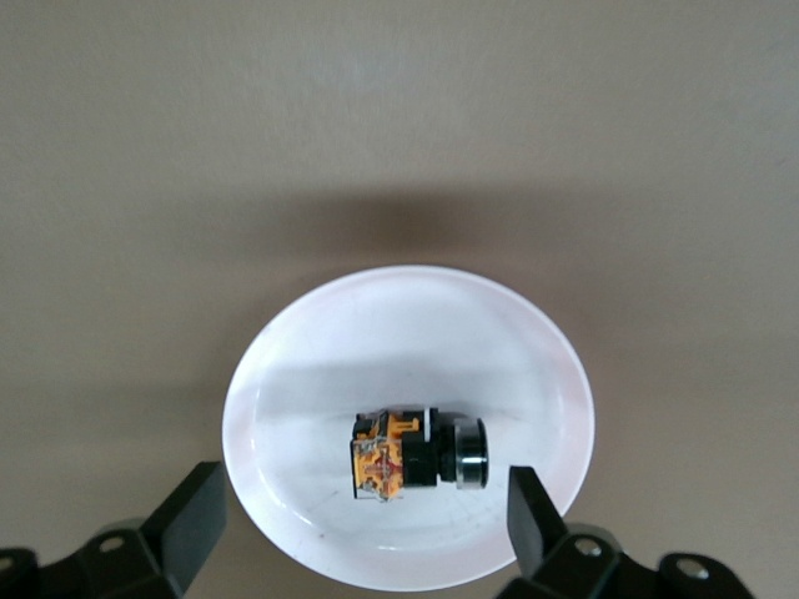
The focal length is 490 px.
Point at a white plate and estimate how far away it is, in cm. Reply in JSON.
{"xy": [445, 340], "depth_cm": 24.4}
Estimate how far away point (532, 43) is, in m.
0.21
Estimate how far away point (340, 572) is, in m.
0.27
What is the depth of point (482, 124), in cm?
21.6
